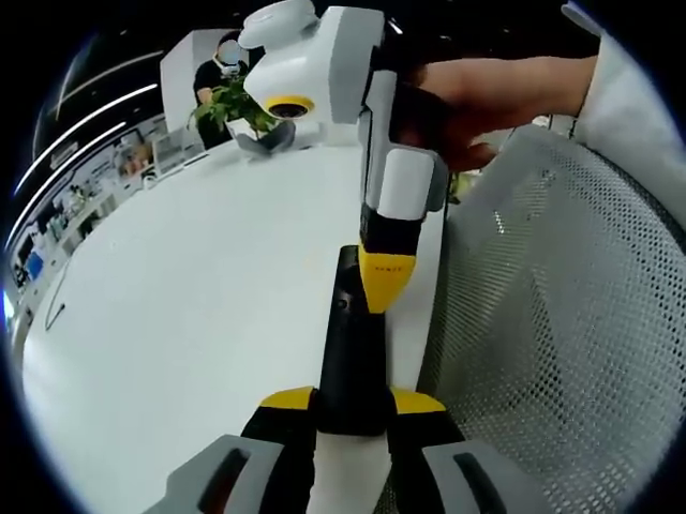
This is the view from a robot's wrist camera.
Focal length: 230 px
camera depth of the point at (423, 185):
8.1 centimeters.
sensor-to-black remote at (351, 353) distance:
12.2 centimeters.
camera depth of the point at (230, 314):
16.6 centimeters.
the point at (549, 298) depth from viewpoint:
9.4 centimeters.
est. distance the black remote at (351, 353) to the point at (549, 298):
12.1 centimeters.
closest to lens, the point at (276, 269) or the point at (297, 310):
The point at (297, 310).
